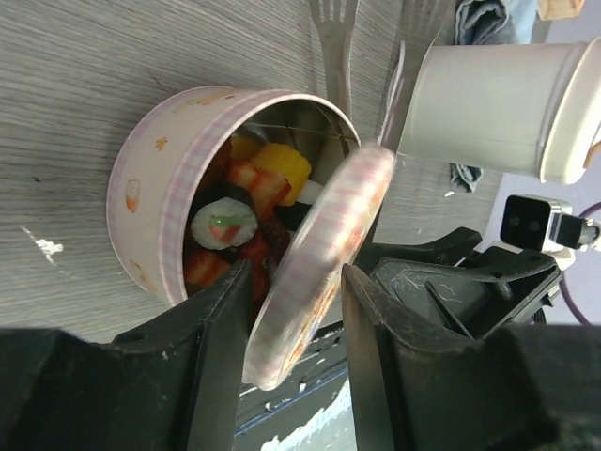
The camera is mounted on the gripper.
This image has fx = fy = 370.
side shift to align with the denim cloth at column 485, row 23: right 20cm
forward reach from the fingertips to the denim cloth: 34cm
